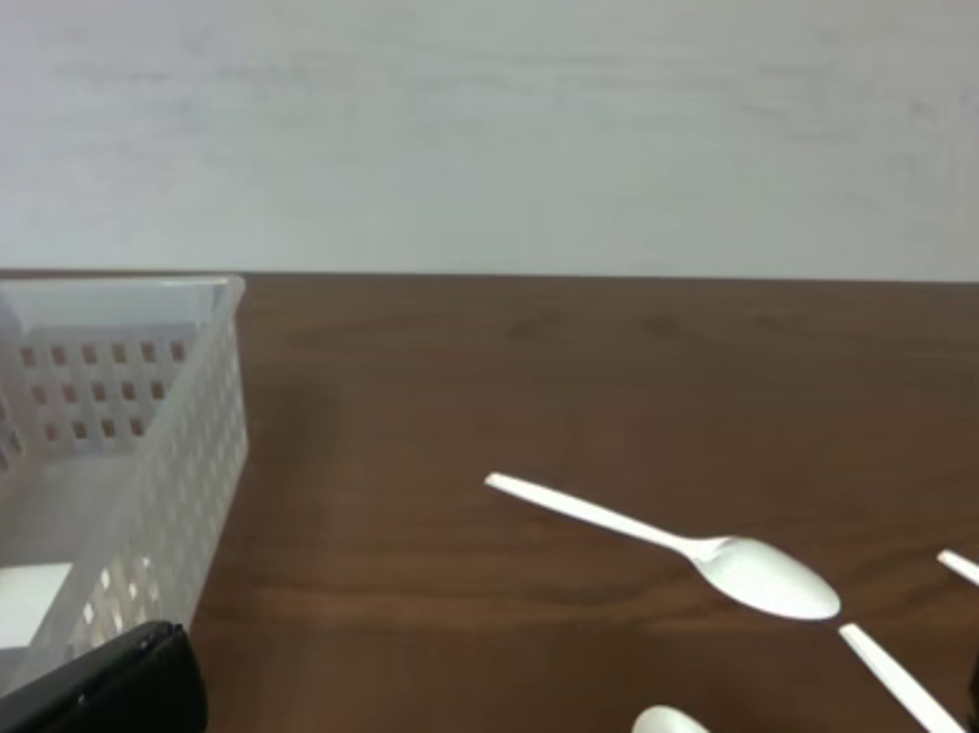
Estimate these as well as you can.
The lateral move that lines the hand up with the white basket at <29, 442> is 0.26 meters left.
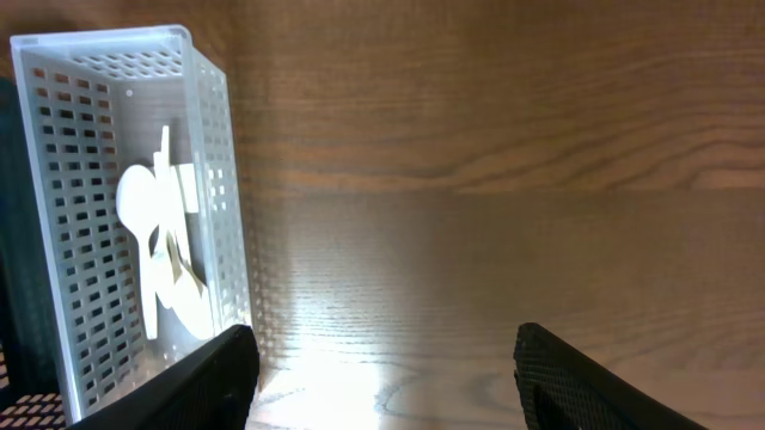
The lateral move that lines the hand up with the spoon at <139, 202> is 0.22 meters left.
